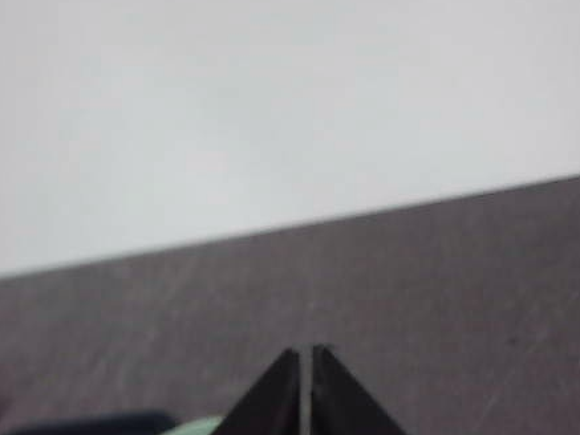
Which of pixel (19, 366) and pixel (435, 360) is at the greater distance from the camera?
Pixel (19, 366).

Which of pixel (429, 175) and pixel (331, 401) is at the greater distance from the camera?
Pixel (429, 175).

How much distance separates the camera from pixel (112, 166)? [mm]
Around 763 millimetres.

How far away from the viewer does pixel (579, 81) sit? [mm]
Around 666 millimetres.

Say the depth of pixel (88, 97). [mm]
Around 728 millimetres.

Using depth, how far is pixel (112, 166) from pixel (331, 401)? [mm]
Around 710 millimetres.

